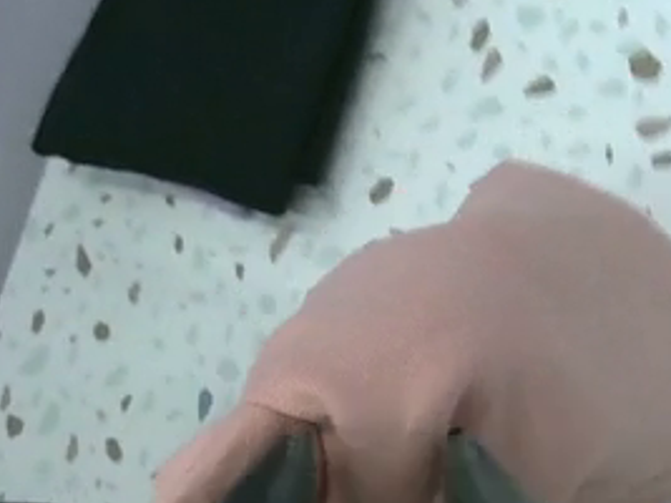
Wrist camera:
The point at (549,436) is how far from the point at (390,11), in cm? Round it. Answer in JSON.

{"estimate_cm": 52}

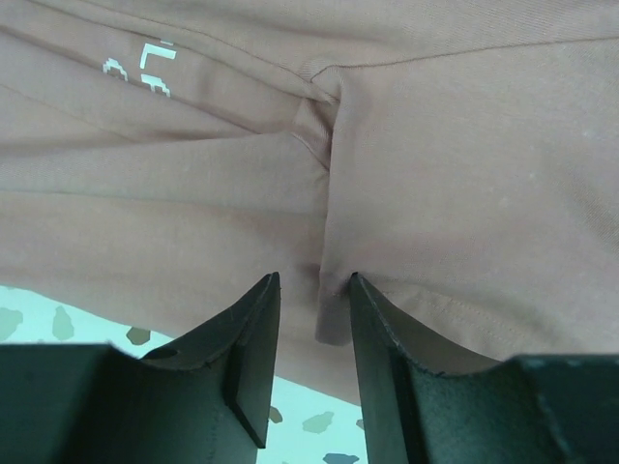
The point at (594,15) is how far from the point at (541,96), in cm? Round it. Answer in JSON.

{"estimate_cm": 3}

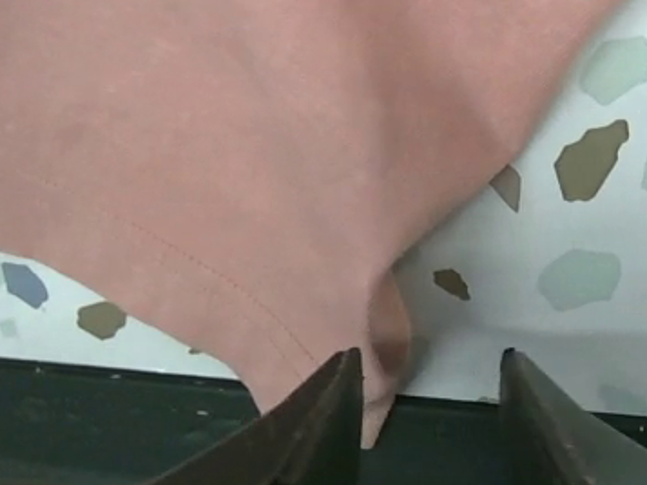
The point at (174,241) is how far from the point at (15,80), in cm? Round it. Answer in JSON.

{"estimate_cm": 6}

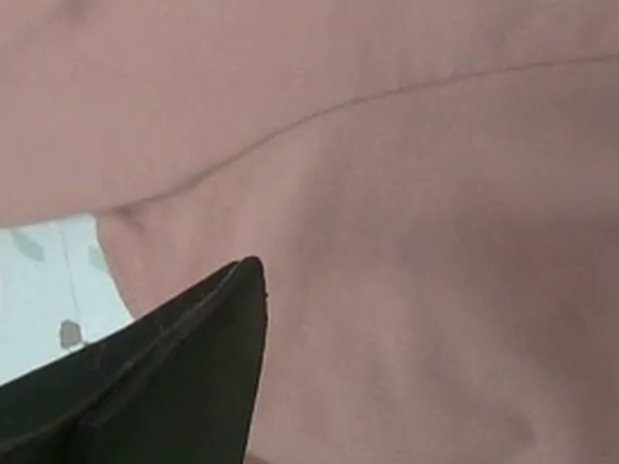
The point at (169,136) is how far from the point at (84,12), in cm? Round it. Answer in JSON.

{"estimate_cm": 4}

